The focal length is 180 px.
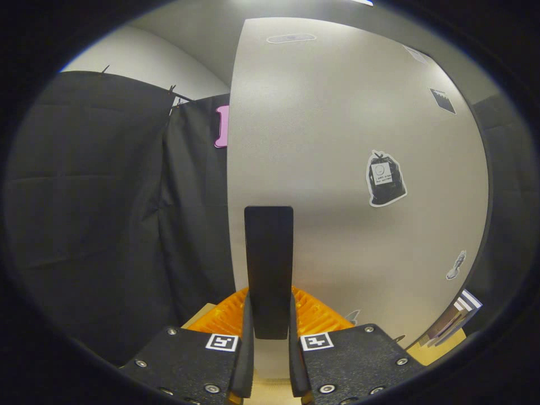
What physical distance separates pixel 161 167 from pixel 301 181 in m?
1.162

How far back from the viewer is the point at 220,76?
80.73 inches

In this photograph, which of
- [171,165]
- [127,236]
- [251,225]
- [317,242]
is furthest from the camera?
[171,165]

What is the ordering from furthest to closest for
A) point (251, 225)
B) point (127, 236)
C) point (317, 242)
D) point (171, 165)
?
1. point (171, 165)
2. point (127, 236)
3. point (317, 242)
4. point (251, 225)

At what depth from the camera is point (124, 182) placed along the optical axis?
79.6 cm

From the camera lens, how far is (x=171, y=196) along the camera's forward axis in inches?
39.11

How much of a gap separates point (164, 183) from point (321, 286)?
1.131 metres

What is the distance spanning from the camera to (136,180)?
0.870 meters

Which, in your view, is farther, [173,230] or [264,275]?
[173,230]

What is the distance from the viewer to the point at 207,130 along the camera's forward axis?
43.36 inches

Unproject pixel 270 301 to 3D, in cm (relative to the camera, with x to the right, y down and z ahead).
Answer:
(0.0, 8.6, 12.1)

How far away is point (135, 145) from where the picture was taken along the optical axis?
33.87 inches

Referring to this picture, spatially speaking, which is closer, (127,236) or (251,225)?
(251,225)

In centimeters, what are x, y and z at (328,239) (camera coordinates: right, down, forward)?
(4.9, 3.6, 14.5)

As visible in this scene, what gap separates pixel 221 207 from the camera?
0.986 m

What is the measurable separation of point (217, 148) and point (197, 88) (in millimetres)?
1327

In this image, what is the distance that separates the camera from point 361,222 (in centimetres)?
14.2

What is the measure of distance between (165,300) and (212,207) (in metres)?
0.752

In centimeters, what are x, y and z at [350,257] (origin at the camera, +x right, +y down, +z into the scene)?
(7.1, 5.5, 14.4)

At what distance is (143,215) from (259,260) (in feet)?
3.445

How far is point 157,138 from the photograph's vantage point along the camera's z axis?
101.4cm

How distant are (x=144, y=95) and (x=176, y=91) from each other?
21.85 inches

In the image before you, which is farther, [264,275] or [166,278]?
[166,278]
